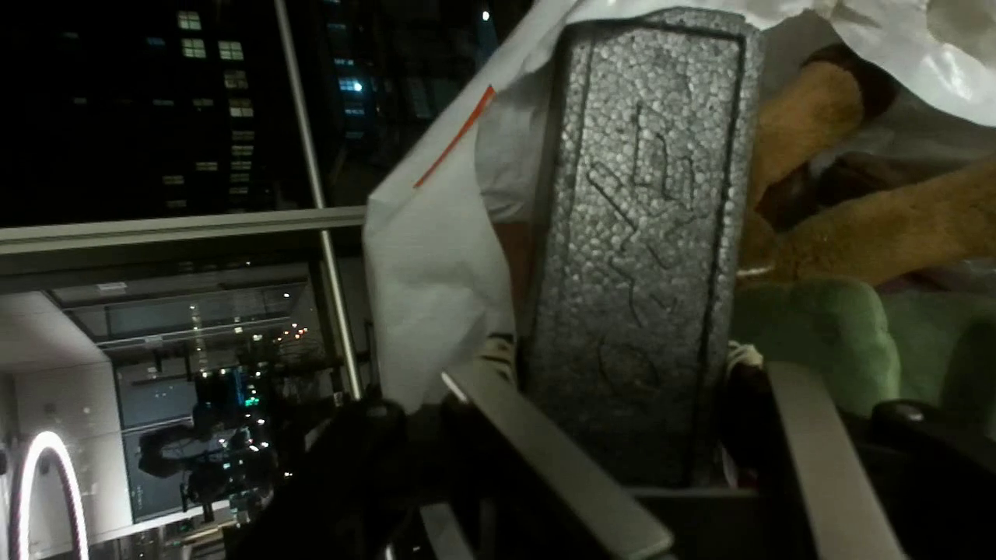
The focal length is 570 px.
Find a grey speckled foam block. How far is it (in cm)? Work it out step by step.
Pixel: (655, 96)
Edges: (548, 232), (736, 256)
Size in the image = √((736 - 548)² + (256 - 232)²) = 190 px
Physical size ≈ 4.3 cm
Distance = focal length × physical size / size in the image = 570 × 4.3 / 190 = 12.9 cm
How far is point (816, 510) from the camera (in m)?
0.08
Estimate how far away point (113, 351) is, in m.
4.14
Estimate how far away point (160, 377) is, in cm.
419.3
